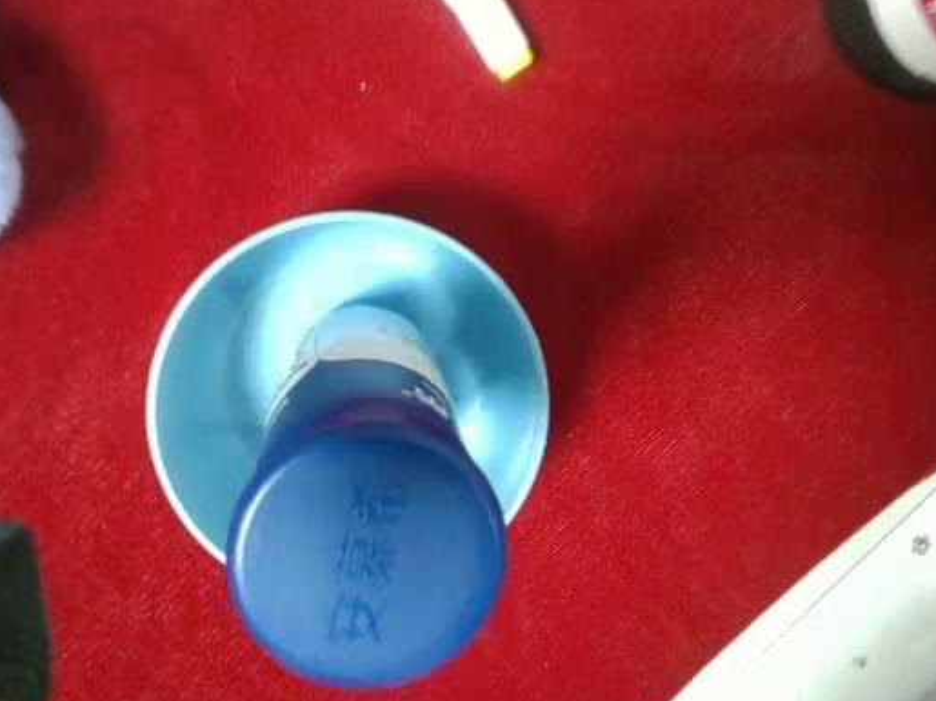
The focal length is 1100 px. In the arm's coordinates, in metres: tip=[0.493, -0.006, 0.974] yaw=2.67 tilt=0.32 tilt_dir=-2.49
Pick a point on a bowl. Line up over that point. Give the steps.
Bowl: at (215, 402)
Spot straight below the gripper: (423, 424)
Error right in the image: about -0.052 m
Error up in the image: about -0.024 m (as if seen from straight overhead; perspective puts the point's pixel above the landing spot)
Image right, in the arm's axes = (cos(yaw), sin(yaw)) = (cos(2.67), sin(2.67)) = (-0.891, 0.454)
Image up, in the arm's axes = (-sin(yaw), cos(yaw)) = (-0.454, -0.891)
Move = error right * image right + error up * image up = -0.052 * (-0.891, 0.454) + (-0.024) * (-0.454, -0.891) = (0.057, -0.002) m
Target = tip + move = (0.493, -0.006) + (0.057, -0.002) = (0.550, -0.008) m
Distance to move = sqrt(0.057^2 + (-0.002)^2) = 0.057 m
Lined up to begin with (within 0.02 m)? 0.057 >= 0.02, so no
